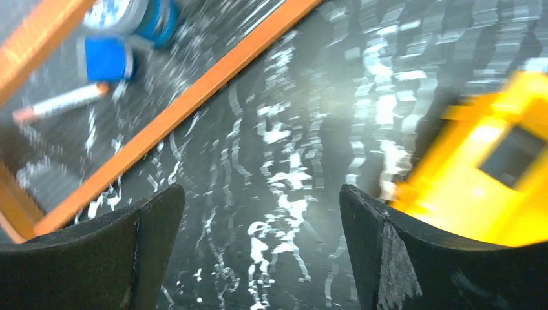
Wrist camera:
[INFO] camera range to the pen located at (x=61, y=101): 13 in
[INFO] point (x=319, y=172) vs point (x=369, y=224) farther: point (x=319, y=172)
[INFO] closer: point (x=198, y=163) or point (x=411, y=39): point (x=411, y=39)
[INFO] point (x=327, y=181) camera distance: 12 in
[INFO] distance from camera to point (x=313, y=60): 11 in
